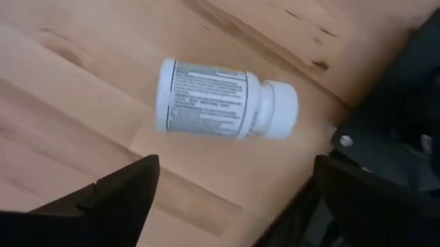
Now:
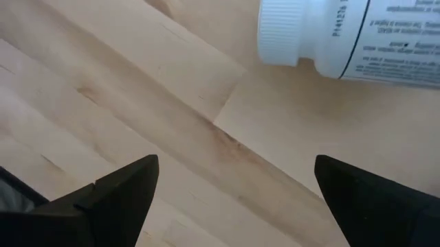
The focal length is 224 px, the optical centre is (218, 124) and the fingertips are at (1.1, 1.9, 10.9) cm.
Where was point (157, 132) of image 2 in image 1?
[78, 160]
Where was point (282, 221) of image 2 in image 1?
[193, 217]
